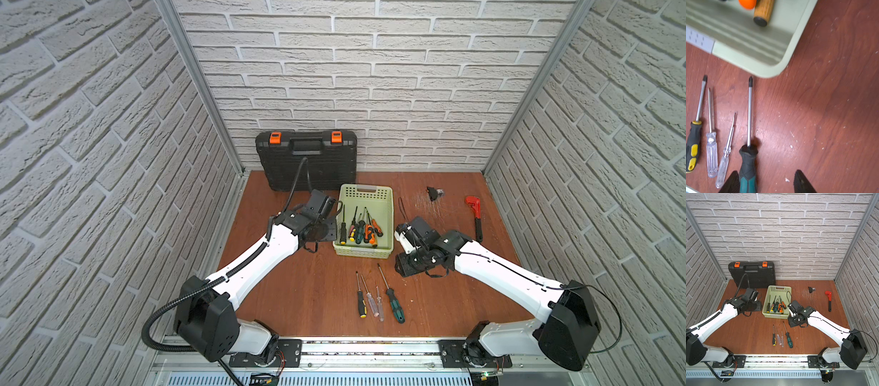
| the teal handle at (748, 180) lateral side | left |
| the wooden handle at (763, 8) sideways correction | left: 8 mm |
